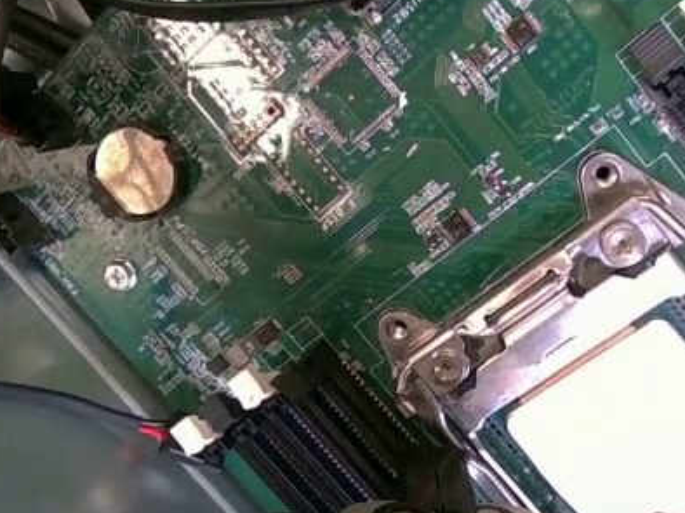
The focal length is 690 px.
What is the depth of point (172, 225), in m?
0.164
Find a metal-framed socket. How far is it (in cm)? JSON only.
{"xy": [604, 235], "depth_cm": 13.7}
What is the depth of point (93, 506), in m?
0.147
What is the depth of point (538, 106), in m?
0.139
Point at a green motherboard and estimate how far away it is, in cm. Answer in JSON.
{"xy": [397, 124], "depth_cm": 14.6}
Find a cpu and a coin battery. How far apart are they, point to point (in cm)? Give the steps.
Cpu: pixel (631, 421), depth ≈ 14.7 cm
Coin battery: pixel (136, 171), depth ≈ 15.6 cm
Gap in the image plane ≈ 12.3 cm
Depth gap = 15.6 - 14.7 = 0.9 cm
Distance = √(gap in the image plane² + depth gap²) = √(12.3² + 0.9²) = 12.3 cm
